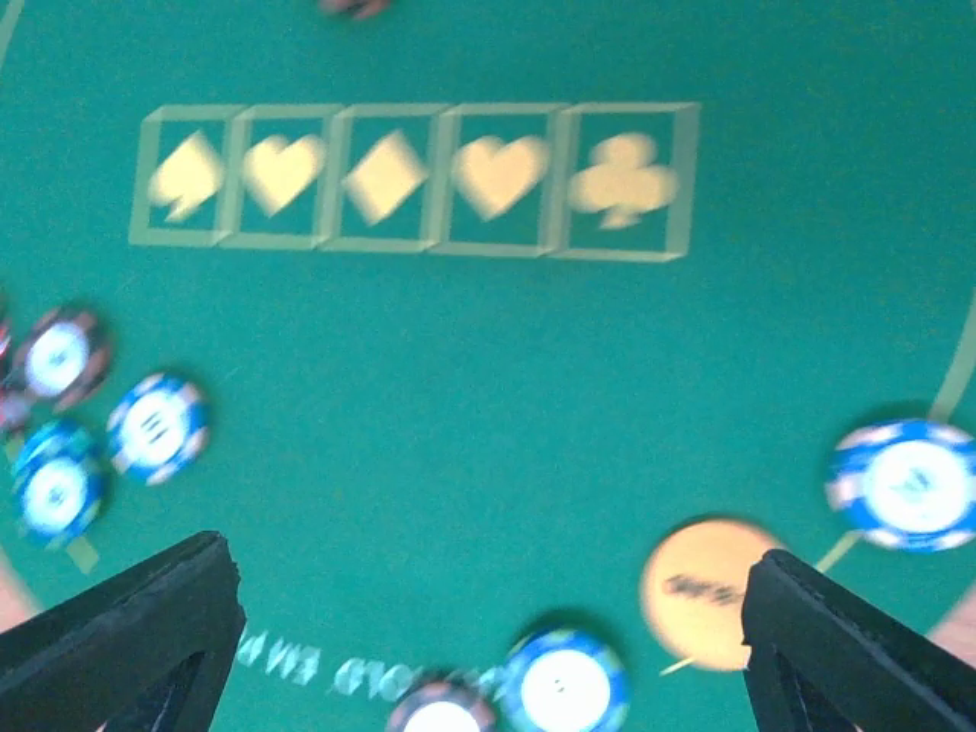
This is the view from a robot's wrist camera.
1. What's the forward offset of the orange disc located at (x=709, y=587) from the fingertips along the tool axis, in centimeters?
~8 centimeters.
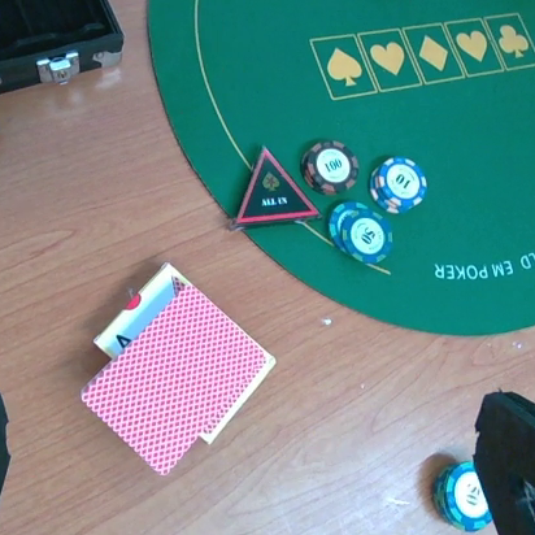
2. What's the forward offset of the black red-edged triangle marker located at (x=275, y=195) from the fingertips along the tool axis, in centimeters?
~26 centimeters.
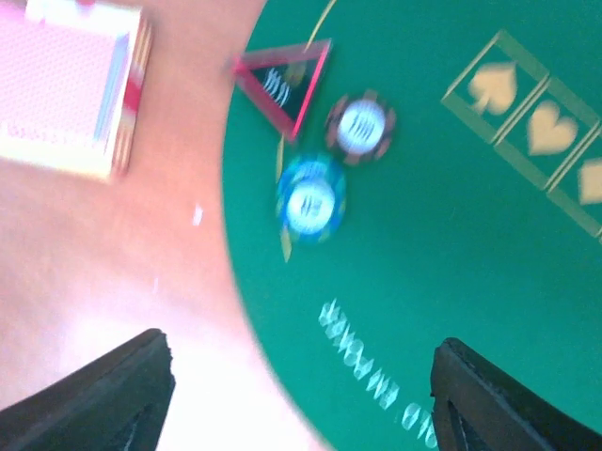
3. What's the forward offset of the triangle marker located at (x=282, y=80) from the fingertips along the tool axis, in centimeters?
~17 centimeters.
